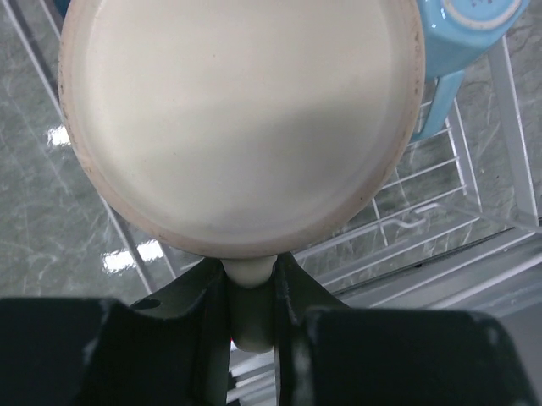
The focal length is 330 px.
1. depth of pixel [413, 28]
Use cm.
8.7 cm
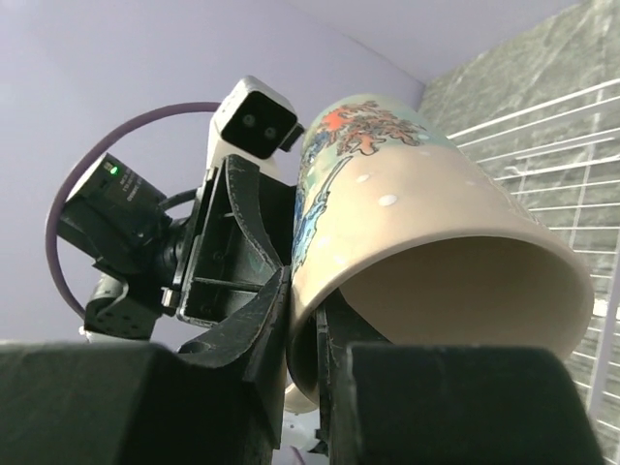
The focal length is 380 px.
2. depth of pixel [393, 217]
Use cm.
10.1 cm
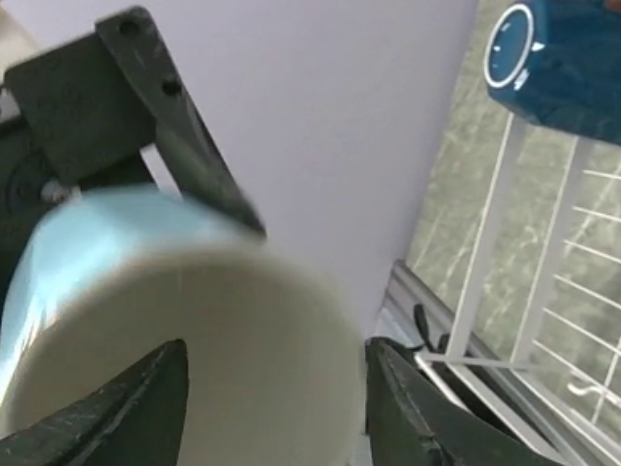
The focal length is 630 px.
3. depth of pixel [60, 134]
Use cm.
24.5 cm
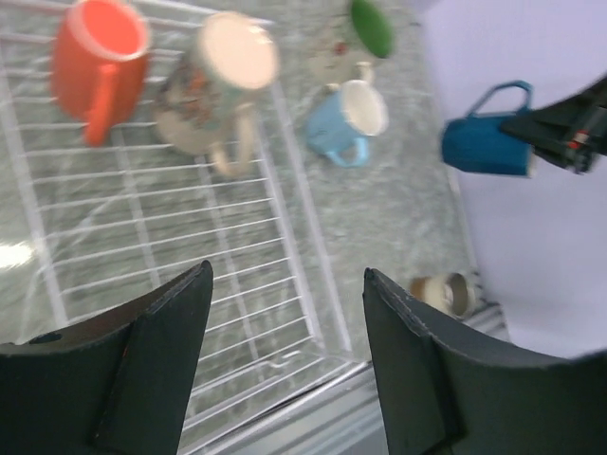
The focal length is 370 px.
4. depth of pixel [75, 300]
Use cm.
37.5 cm
